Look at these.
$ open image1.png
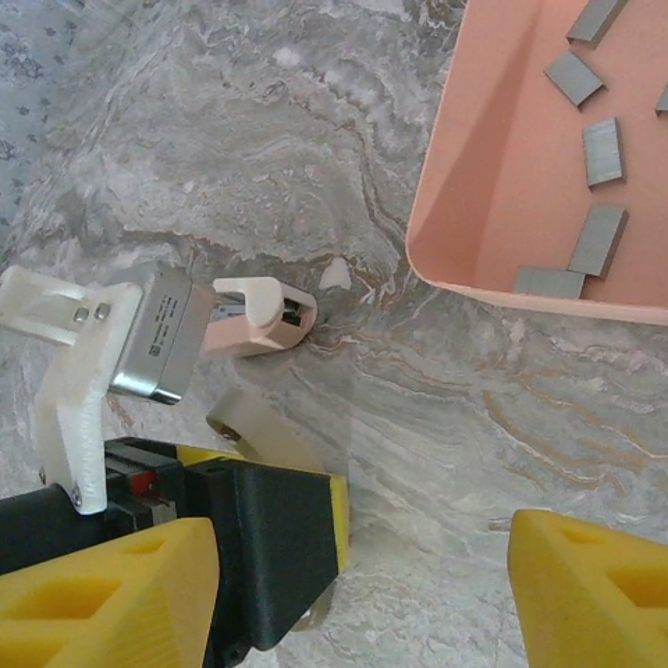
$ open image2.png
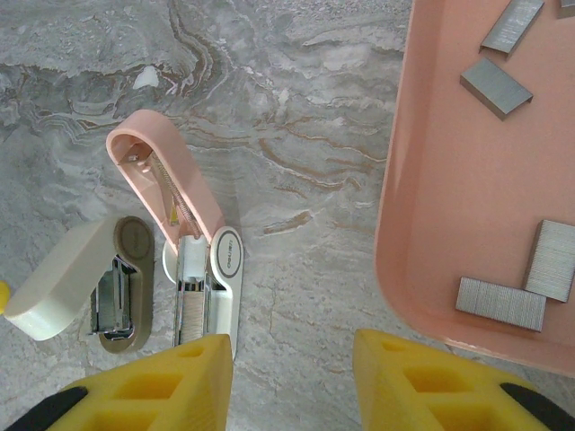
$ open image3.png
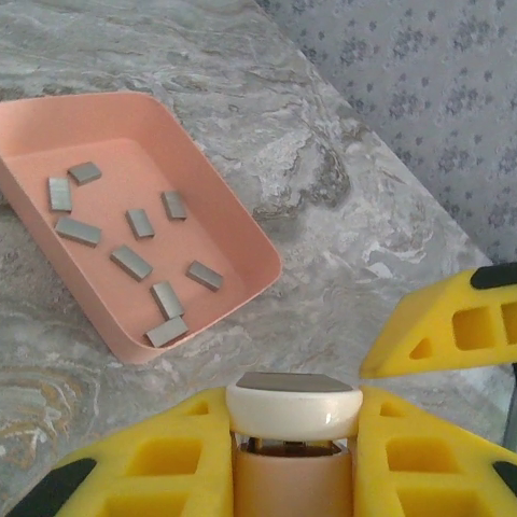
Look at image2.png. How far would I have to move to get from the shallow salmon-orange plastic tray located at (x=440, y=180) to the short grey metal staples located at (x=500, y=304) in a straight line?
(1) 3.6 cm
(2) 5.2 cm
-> 2
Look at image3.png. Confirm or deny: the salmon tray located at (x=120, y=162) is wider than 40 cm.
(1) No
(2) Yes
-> 1
